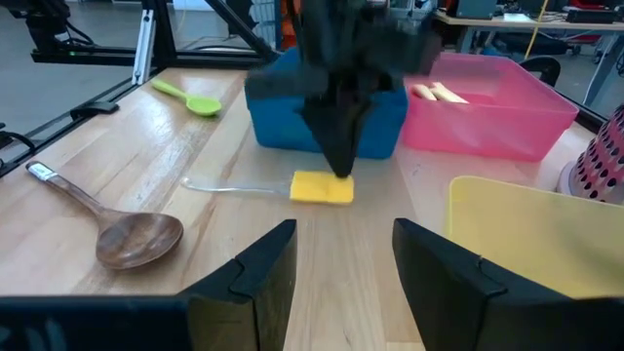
Q1. Distance between end-effector fingertips and the small yellow spatula at (324,188)?
A1. 8.2 inches

